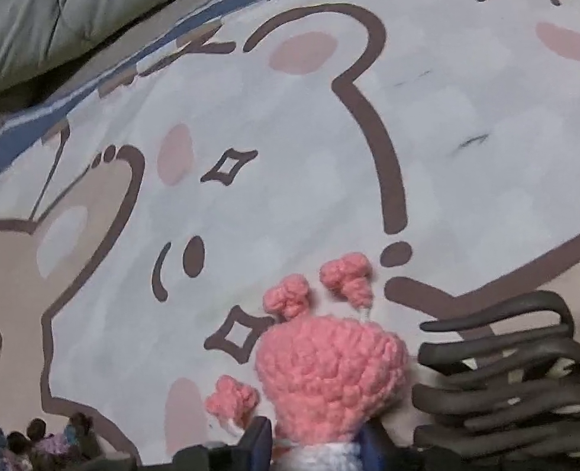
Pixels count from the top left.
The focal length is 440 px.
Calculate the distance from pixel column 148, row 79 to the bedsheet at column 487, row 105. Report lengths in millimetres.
252 mm
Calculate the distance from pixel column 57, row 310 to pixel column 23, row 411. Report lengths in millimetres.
78 mm
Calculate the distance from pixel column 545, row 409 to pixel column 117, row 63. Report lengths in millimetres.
473 mm
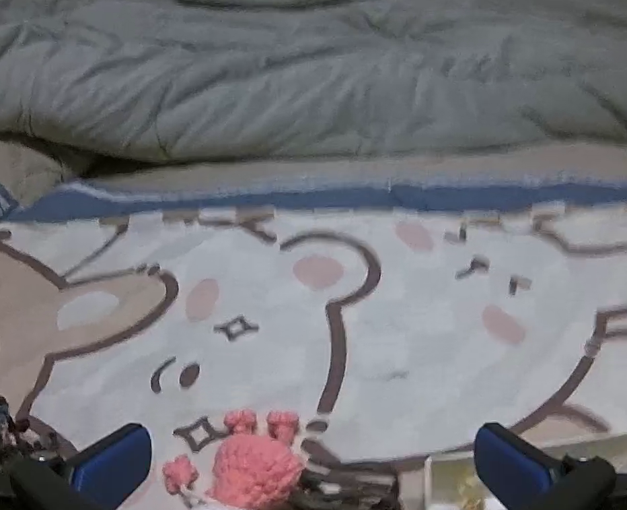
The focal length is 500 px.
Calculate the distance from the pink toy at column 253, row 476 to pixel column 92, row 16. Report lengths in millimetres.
788 mm
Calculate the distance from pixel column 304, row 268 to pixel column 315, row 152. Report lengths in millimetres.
262 mm
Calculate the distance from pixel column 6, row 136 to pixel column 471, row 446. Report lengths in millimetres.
705 mm
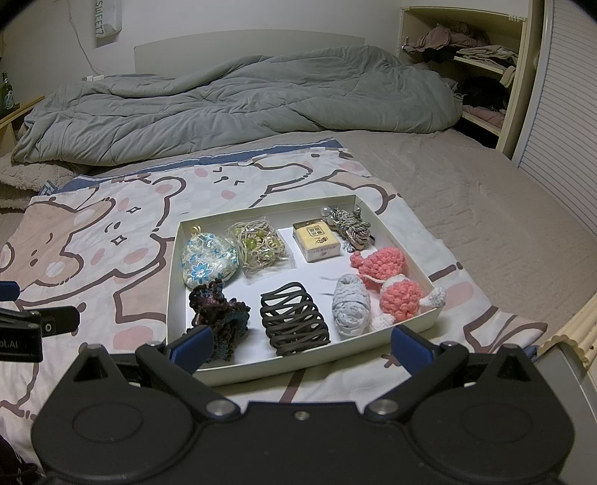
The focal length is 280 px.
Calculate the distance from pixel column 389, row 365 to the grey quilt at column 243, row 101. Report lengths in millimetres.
906 mm
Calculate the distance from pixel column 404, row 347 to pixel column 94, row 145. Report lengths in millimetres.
963 mm
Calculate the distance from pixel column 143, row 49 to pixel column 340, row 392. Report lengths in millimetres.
1497 mm
